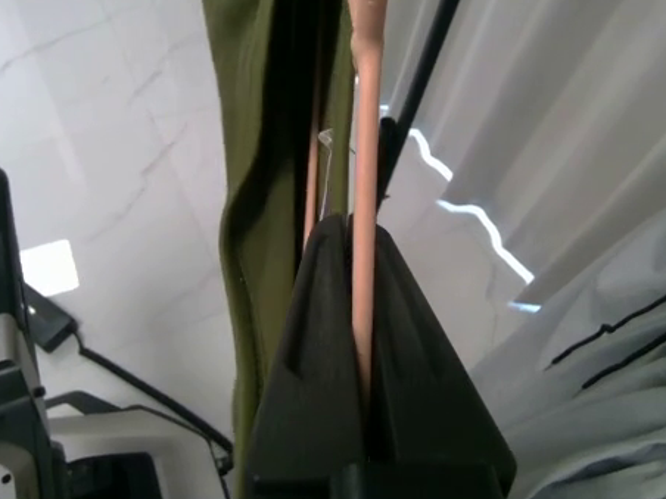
Question: Range to the surface at x=21, y=94?
Answer: About 5.2 feet.

Question: Range to the surface at x=540, y=59?
Answer: About 3.9 feet.

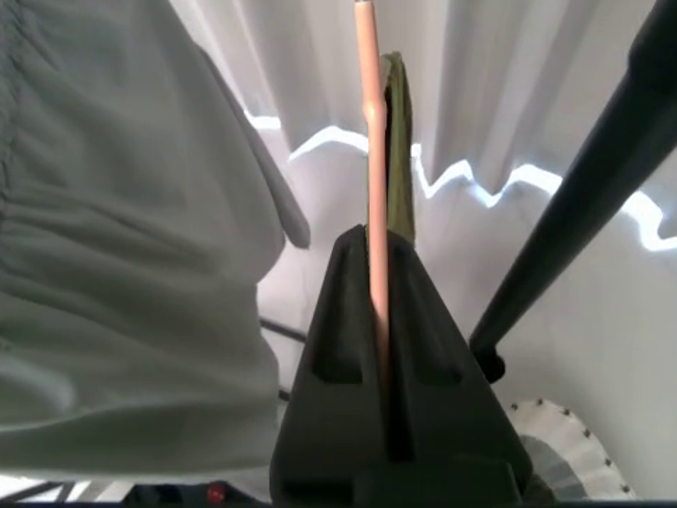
Question: Range to the surface at x=499, y=170?
Answer: About 4.0 feet.

Question: Range to the surface at x=545, y=146?
Answer: About 3.9 feet.

